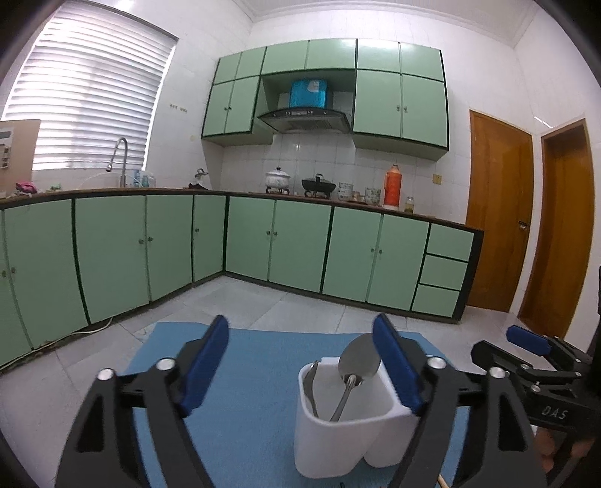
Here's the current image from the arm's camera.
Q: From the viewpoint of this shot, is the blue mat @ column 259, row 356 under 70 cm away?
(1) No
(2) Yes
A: 2
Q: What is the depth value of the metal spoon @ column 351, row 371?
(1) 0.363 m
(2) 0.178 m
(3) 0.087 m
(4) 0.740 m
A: 2
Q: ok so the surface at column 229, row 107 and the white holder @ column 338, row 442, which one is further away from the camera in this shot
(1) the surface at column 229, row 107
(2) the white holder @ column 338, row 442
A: 1
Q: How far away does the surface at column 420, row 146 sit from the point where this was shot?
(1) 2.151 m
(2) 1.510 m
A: 2
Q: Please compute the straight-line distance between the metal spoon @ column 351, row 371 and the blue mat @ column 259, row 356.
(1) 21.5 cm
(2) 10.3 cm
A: 1
